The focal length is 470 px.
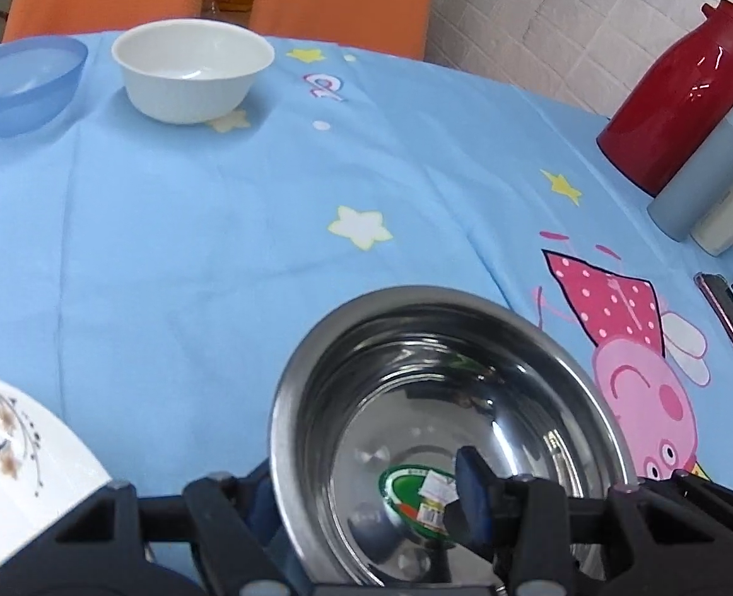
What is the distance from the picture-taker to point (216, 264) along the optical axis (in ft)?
0.74

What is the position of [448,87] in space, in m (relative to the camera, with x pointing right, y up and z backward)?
(0.087, 0.237, -0.483)

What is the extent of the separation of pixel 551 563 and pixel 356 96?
39.7cm

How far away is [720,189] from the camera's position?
15.98 inches

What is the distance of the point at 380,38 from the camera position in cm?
86.4

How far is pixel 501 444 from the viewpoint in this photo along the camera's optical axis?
0.604ft

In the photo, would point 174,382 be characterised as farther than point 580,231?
No

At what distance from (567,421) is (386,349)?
8.1 cm

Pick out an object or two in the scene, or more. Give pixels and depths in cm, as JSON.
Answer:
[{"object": "steel bowl", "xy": [448, 403], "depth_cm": 18.9}]

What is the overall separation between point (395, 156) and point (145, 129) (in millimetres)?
182

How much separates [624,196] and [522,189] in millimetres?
189

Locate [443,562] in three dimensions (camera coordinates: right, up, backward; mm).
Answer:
(26, -93, -146)

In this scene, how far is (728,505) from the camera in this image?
0.449 feet

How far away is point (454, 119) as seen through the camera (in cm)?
42.8

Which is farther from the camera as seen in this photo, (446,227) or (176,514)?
(446,227)

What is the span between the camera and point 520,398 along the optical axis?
0.19m

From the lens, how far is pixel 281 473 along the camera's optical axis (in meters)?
0.12

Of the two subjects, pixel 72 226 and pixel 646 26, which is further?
pixel 646 26
